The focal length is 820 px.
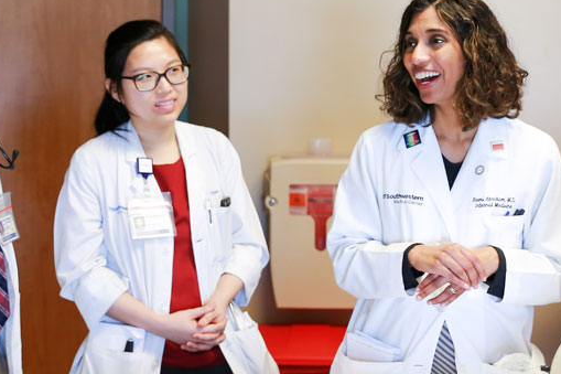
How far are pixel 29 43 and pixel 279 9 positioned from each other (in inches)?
37.8

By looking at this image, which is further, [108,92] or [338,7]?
[338,7]

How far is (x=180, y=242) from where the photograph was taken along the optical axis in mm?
2033

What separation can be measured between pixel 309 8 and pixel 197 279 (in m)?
1.27

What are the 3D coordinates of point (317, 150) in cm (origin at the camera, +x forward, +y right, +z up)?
(290, 13, 13)

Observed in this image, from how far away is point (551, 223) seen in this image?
1855 mm

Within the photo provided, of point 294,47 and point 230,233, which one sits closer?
point 230,233

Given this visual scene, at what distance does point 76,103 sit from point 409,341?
181 cm

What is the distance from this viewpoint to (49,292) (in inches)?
126

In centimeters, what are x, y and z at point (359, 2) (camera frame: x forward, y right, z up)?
(291, 28, 66)

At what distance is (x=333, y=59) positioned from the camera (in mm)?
2946

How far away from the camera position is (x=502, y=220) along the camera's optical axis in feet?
6.04

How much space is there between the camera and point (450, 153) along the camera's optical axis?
6.35 feet

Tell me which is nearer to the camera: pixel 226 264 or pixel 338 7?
pixel 226 264

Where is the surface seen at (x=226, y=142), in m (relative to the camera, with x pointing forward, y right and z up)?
(2.20, -0.14, 0.12)

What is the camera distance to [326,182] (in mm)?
2778

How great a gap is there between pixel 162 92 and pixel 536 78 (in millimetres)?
1578

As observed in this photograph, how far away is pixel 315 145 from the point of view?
2900 millimetres

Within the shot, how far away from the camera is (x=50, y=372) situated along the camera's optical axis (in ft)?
10.6

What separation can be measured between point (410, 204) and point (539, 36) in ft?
4.53

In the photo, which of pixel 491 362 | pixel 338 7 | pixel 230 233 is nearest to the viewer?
pixel 491 362

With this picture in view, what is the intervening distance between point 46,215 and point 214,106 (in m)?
0.76

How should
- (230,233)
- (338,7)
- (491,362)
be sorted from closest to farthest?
(491,362) → (230,233) → (338,7)
